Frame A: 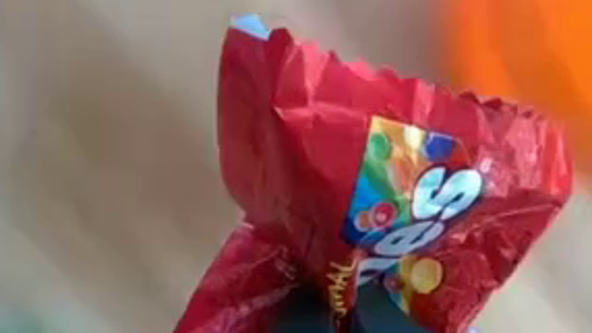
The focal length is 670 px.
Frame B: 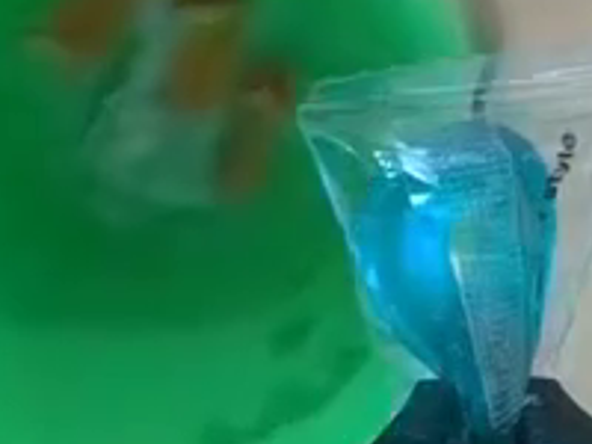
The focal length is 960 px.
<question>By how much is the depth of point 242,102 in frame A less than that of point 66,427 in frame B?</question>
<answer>14.4 cm.</answer>
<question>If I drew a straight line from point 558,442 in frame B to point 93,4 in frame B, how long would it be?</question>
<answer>About 22.4 cm.</answer>
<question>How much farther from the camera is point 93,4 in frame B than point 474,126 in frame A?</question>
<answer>17.4 cm.</answer>
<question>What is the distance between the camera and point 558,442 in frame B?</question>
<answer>About 8.3 cm.</answer>
